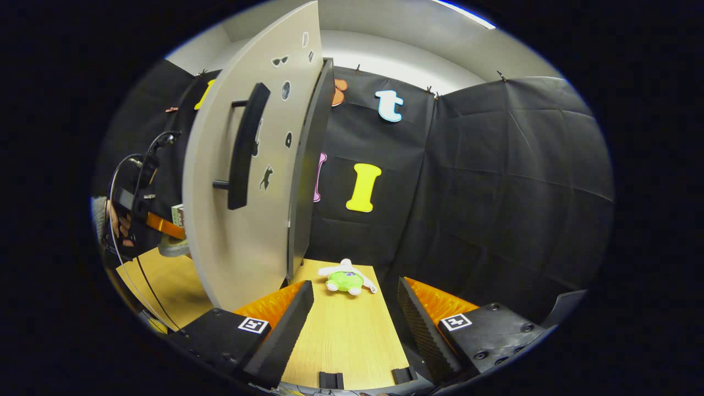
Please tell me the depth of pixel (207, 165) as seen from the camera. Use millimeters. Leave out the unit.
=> 108
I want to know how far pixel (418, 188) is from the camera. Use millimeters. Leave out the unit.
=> 1003
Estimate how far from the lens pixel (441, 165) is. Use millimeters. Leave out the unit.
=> 879
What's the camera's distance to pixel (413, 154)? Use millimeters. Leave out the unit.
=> 985
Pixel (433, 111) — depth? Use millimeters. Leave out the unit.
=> 968
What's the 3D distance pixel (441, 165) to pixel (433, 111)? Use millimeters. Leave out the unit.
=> 482
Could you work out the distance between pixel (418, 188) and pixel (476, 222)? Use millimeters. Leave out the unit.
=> 442
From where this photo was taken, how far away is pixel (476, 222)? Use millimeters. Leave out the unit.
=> 641
